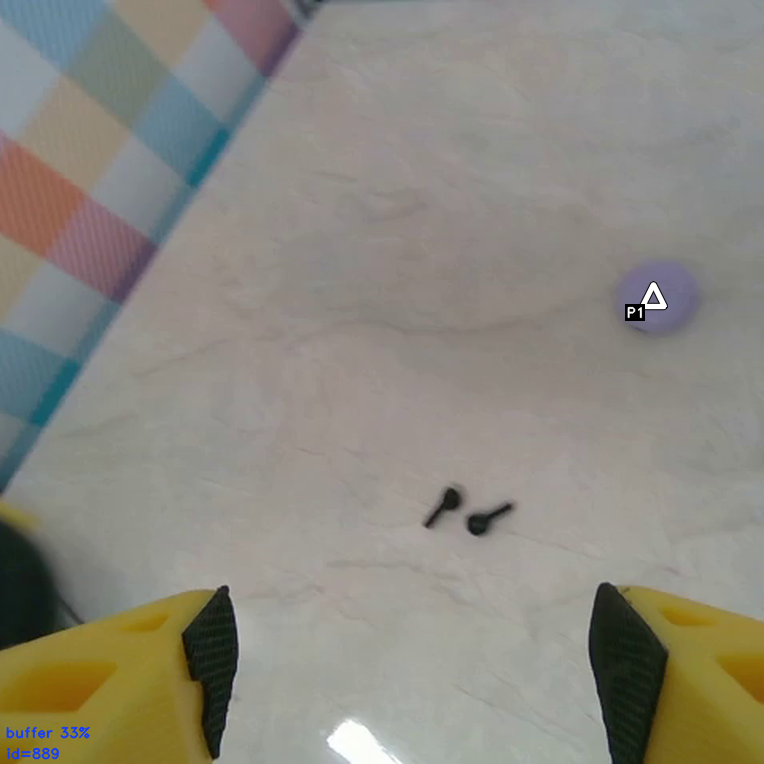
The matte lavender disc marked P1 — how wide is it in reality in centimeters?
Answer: 5.2 cm
